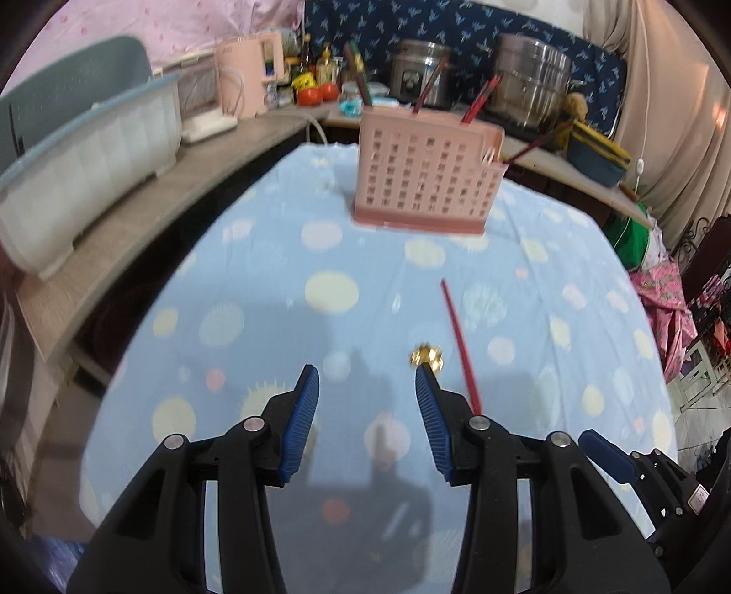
the pink kettle at column 249, row 77 depth from viewpoint = 51.0 centimeters
the red chopstick at column 459, row 340 depth from viewpoint = 25.0 centimeters
the pink perforated utensil basket at column 427, row 178 depth from viewpoint = 29.9 centimeters
point column 325, row 461 depth from viewpoint = 17.7 centimeters
point column 411, row 505 depth from viewpoint = 15.8 centimeters
point column 266, row 448 depth from viewpoint = 6.9 centimeters
nearest pick (point column 443, row 373, point column 521, row 462) = point column 521, row 462
